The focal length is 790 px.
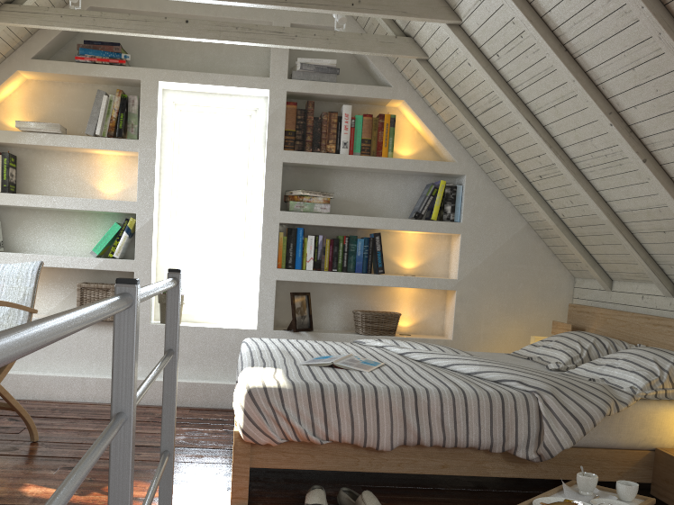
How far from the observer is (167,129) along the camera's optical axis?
4609 millimetres

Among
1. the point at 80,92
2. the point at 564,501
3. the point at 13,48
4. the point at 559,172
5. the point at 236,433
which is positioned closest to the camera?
the point at 564,501

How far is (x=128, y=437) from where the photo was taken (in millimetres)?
1113

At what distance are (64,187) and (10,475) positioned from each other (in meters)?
2.12

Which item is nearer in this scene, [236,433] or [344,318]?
[236,433]

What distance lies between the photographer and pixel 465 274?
460 centimetres

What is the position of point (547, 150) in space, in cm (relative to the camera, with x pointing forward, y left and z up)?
(357, -91, 43)

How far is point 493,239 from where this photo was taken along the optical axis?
4.62 m

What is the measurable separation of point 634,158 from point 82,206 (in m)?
2.83

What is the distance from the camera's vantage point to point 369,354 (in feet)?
11.3

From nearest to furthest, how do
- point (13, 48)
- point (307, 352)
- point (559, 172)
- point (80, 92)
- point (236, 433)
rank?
point (236, 433) → point (307, 352) → point (559, 172) → point (13, 48) → point (80, 92)

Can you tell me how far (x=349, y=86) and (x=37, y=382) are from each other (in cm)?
237

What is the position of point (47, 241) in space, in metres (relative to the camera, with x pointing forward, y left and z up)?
(4.53, 1.66, 0.06)

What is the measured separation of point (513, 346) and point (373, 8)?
7.08 feet

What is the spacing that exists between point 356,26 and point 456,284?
1525 millimetres

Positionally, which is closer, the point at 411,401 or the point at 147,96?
the point at 411,401

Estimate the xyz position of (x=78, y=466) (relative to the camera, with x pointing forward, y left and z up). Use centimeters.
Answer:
(82, 28, -23)

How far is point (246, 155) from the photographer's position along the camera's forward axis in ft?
15.6

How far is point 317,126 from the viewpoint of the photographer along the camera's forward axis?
4.54 m

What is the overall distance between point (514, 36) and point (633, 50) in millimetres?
654

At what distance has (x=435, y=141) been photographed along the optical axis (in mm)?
4645

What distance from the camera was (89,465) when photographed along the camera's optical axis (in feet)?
2.75

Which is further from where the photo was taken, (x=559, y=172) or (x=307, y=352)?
(x=559, y=172)
